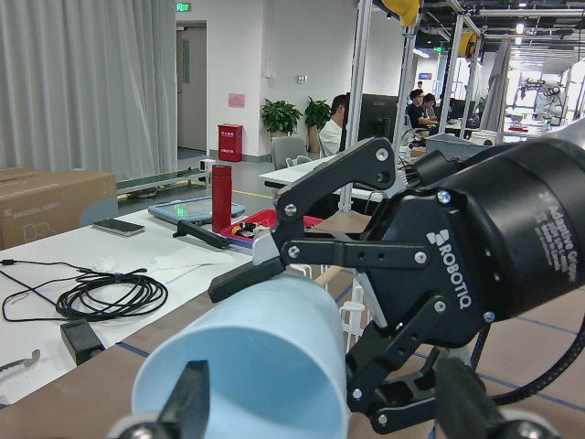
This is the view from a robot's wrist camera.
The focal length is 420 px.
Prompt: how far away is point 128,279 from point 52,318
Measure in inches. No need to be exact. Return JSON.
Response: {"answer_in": 8}

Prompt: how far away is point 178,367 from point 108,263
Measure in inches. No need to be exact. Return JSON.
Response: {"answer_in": 41}

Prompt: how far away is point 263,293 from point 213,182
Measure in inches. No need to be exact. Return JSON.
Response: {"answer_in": 47}

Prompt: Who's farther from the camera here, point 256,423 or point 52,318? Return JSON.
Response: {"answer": "point 52,318"}

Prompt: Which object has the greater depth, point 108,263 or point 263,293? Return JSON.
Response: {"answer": "point 108,263"}

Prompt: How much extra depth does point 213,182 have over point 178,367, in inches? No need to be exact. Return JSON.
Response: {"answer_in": 46}

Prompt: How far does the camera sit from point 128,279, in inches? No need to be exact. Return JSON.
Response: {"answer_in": 40}

